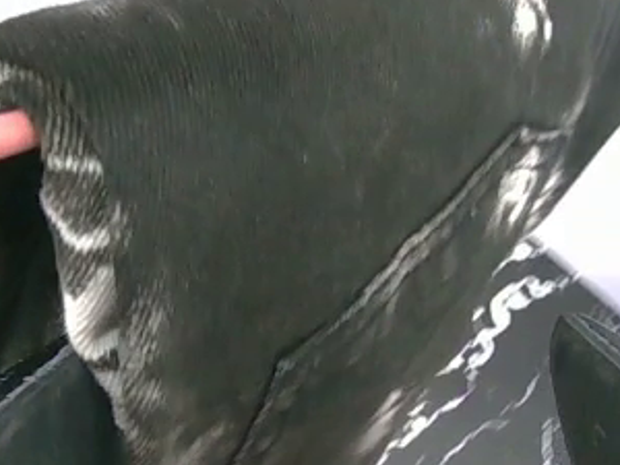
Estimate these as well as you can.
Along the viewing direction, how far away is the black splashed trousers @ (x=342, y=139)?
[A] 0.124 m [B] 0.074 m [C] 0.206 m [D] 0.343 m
A
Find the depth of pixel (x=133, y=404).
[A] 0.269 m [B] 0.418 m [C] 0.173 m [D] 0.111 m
D
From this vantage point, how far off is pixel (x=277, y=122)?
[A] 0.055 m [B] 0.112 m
B
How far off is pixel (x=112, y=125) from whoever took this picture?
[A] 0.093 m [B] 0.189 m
A
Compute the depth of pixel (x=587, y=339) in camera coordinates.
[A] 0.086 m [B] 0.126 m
B
